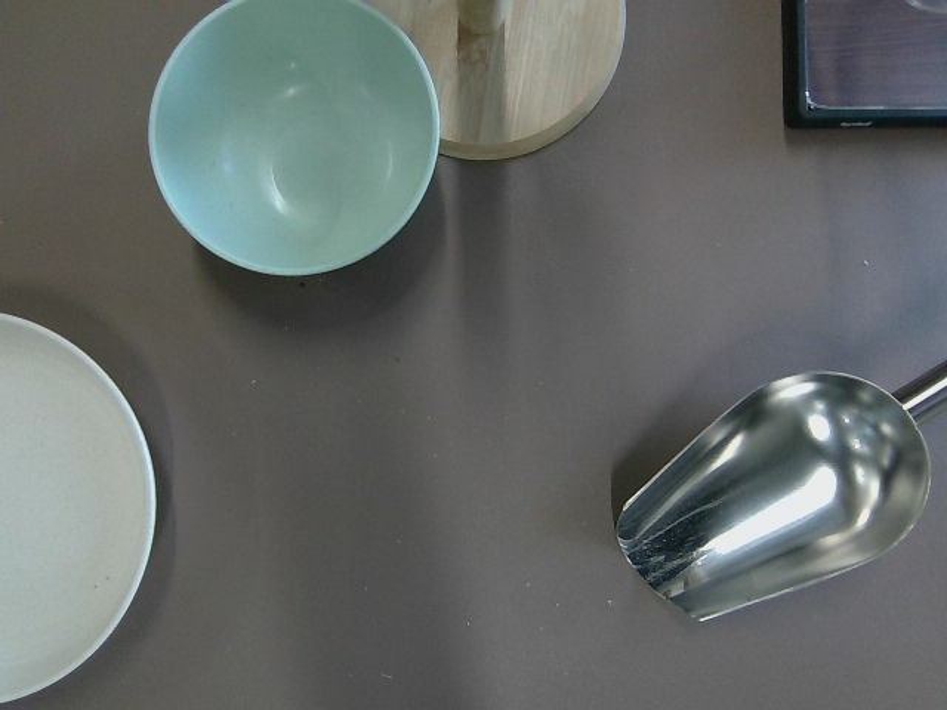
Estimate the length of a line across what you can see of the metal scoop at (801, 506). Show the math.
True span ≈ 9.7 cm
Opposite edges: (759, 390), (827, 576)
Span in the image = √((827 - 759)² + (576 - 390)²) = 198 px
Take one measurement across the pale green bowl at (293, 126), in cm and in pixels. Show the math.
True span ≈ 13.3 cm
Opposite edges: (148, 137), (437, 137)
Span in the image = 437 - 148 = 289 px
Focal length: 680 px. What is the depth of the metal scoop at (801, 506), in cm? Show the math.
Depth = focal length × true span / span in the image = 680 × 9.7 / 198 = 33.3 cm
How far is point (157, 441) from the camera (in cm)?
36.9
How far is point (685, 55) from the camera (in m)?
0.369
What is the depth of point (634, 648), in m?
0.360
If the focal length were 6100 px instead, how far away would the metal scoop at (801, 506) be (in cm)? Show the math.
Depth = focal length × true span / span in the image = 6100 × 9.7 / 198 = 298.8 cm
